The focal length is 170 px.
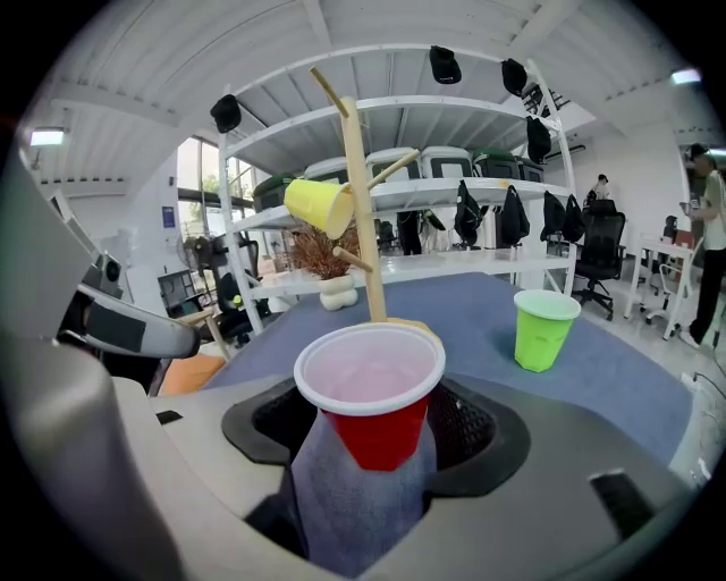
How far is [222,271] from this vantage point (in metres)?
1.26

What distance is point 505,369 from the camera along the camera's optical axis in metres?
0.15

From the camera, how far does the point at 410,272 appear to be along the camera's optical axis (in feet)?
2.41

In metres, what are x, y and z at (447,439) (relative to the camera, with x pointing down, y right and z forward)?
(0.070, 0.035, 0.061)

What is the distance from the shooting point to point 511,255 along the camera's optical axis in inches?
34.31

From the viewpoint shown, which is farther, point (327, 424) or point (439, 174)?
point (439, 174)

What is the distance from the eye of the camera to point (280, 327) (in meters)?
0.36

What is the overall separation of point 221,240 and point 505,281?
1953 mm

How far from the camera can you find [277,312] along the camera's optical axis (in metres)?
1.55

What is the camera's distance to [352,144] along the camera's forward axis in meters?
0.16

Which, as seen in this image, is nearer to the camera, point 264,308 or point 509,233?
point 509,233

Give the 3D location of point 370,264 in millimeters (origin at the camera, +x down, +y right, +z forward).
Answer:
(-28, -2, 198)

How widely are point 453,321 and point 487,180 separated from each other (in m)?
0.71

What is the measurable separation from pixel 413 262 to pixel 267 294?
0.81 meters

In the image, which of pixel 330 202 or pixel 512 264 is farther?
pixel 512 264

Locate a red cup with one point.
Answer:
[373,390]

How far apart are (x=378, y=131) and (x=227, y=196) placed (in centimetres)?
89.7

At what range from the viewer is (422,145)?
0.97 meters
